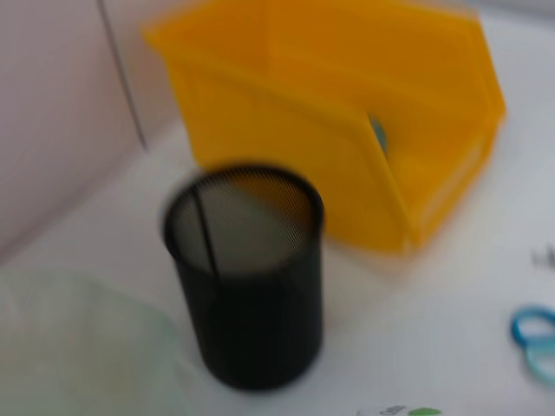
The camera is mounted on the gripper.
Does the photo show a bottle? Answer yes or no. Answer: no
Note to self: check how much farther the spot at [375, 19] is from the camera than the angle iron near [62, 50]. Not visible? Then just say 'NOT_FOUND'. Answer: NOT_FOUND
